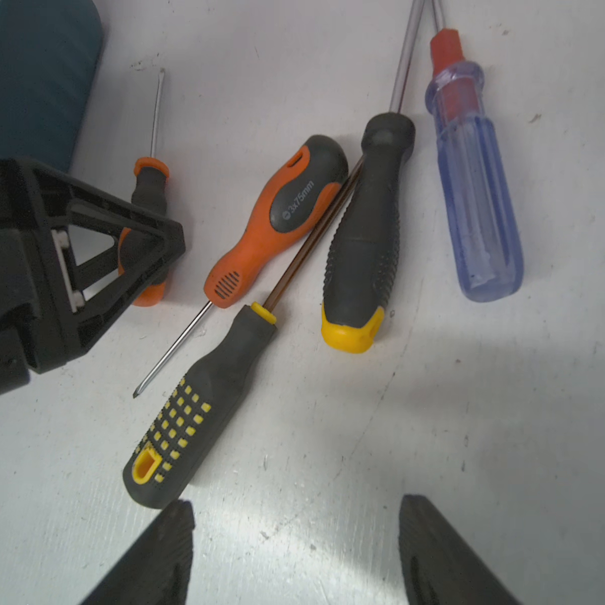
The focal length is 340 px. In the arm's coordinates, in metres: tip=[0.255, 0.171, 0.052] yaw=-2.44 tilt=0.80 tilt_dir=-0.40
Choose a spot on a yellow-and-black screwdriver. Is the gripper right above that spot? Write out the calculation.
Yellow-and-black screwdriver: at (184, 419)
Where the gripper would land: (331, 478)
Offset right in the picture: about -0.055 m
Offset up in the picture: about 0.020 m
Picture right, in the arm's axes = (cos(yaw), sin(yaw)) = (cos(-2.44), sin(-2.44)) = (-0.764, -0.645)
Picture up, in the arm's axes = (-sin(yaw), cos(yaw)) = (0.645, -0.764)
Move = offset right * picture right + offset up * picture up = -0.055 * (-0.764, -0.645) + 0.020 * (0.645, -0.764) = (0.055, 0.020) m
New position = tip + move = (0.255, 0.171) + (0.055, 0.020) = (0.310, 0.191) m
Length of the move = sqrt(0.055^2 + 0.020^2) = 0.059 m
Lined up (within 0.02 m)? 0.059 >= 0.02, so no
